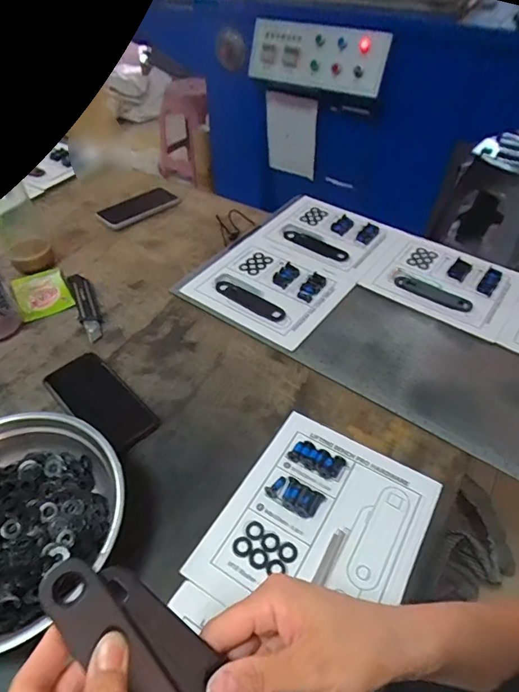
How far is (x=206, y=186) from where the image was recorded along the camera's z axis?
2027mm

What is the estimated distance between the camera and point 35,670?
0.22 m

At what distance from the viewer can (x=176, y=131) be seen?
8.315 feet

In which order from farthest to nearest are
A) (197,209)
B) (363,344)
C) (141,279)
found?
(197,209)
(141,279)
(363,344)

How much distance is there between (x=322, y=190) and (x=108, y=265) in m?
1.27

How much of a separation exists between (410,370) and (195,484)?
0.33 m

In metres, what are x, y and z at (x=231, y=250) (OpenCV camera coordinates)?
(-0.052, -0.175, 0.801)

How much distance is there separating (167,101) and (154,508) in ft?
8.15

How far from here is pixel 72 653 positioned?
0.23m

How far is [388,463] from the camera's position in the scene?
0.51m

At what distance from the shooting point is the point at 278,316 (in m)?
0.68

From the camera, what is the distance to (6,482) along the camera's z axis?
0.48m

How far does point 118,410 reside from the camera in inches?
21.75

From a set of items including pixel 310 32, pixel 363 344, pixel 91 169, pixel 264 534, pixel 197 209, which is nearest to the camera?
pixel 264 534

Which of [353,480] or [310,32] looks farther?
[310,32]

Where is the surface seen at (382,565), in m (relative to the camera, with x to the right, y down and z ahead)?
(0.121, 0.216, 0.430)

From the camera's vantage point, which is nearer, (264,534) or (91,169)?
(264,534)

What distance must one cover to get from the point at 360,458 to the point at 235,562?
7.17 inches

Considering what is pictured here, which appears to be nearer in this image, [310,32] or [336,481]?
[336,481]

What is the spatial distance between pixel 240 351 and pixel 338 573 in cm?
31.5

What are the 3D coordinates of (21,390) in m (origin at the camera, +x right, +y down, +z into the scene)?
(-0.322, 0.060, 0.591)

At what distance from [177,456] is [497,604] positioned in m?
0.35

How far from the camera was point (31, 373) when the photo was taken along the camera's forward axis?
0.61 meters
